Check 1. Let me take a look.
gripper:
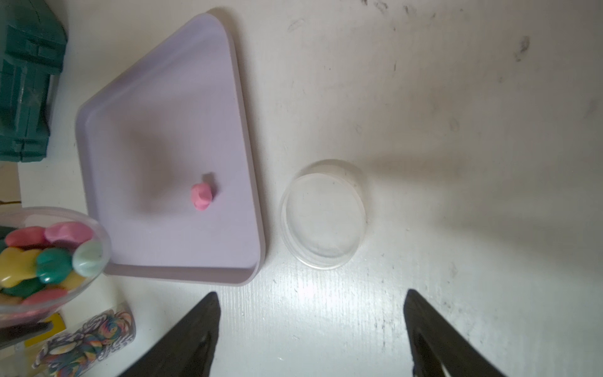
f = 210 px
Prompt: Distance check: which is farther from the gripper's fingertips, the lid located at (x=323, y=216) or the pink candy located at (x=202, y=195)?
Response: the pink candy

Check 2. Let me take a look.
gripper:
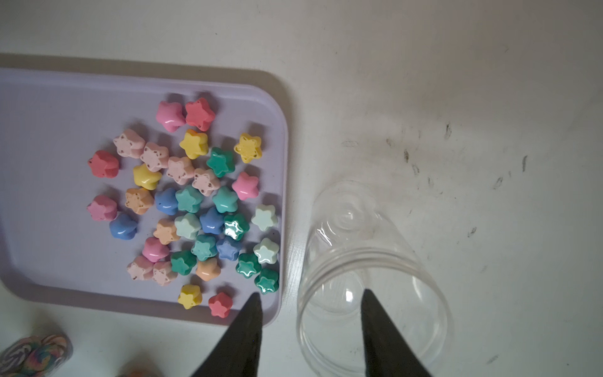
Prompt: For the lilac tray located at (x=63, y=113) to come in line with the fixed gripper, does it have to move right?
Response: yes

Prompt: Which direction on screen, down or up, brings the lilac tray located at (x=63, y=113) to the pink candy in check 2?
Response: down

